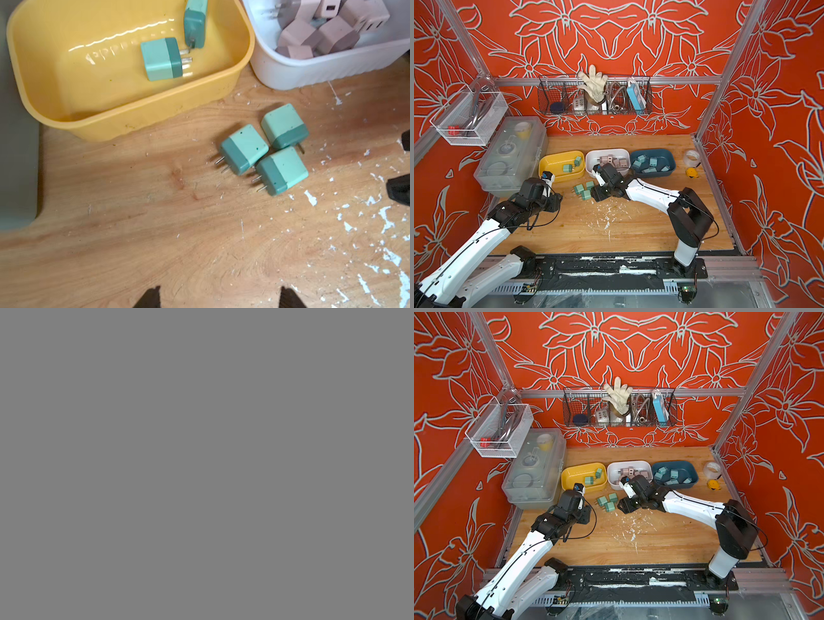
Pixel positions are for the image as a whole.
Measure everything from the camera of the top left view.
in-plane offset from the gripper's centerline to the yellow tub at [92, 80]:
16.3 cm left, 6.6 cm up
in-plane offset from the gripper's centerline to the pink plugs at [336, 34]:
16.3 cm right, 11.7 cm up
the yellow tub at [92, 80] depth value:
28.1 cm
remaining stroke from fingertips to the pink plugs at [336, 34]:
28.2 cm
